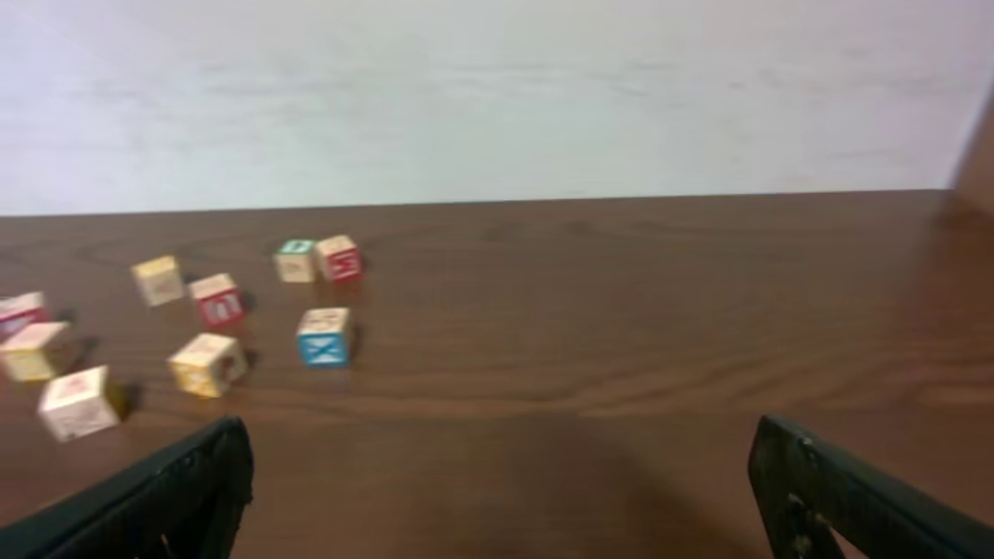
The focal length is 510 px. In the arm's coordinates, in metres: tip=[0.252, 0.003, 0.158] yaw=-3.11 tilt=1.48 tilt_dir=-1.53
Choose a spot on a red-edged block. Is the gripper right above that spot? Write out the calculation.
Red-edged block: pixel (218, 300)
Where the gripper would land: below the picture
Offset right in the picture ≈ -0.231 m
Offset up in the picture ≈ 0.273 m
Picture right, in the arm's axes = (cos(yaw), sin(yaw)) = (cos(-3.11), sin(-3.11)) = (-1.000, -0.032)
Picture up, in the arm's axes = (-sin(yaw), cos(yaw)) = (0.032, -1.000)
Move = offset right × picture right + offset up × picture up = -0.231 × (-1.000, -0.032) + 0.273 × (0.032, -1.000) = (0.240, -0.266) m
New position = tip + move = (0.252, 0.003) + (0.240, -0.266) = (0.492, -0.263) m
Length of the move = √(0.240² + (-0.266)²) = 0.358 m
Lined up (within 0.02 m)? 0.358 ≥ 0.02, so no
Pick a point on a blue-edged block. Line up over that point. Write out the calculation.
Blue-edged block: pixel (325, 342)
Where the gripper would land: below the picture
Offset right in the picture ≈ -0.129 m
Offset up in the picture ≈ 0.220 m
Picture right, in the arm's axes = (cos(yaw), sin(yaw)) = (cos(-3.11), sin(-3.11)) = (-1.000, -0.032)
Picture up, in the arm's axes = (-sin(yaw), cos(yaw)) = (0.032, -1.000)
Move = offset right × picture right + offset up × picture up = -0.129 × (-1.000, -0.032) + 0.220 × (0.032, -1.000) = (0.136, -0.216) m
New position = tip + move = (0.252, 0.003) + (0.136, -0.216) = (0.388, -0.213) m
Length of the move = √(0.136² + (-0.216)²) = 0.255 m
Lined up to begin with (within 0.02 m)? 0.255 ≥ 0.02, so no
